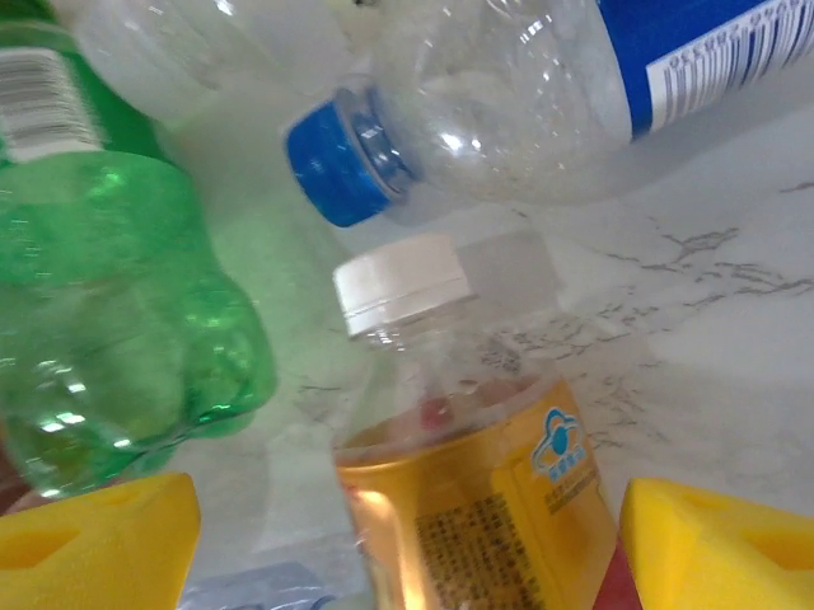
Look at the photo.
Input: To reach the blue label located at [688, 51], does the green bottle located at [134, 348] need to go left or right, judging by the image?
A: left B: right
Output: B
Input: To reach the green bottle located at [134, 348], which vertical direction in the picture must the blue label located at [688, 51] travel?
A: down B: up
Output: A
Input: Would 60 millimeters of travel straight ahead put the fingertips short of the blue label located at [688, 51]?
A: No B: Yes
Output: A
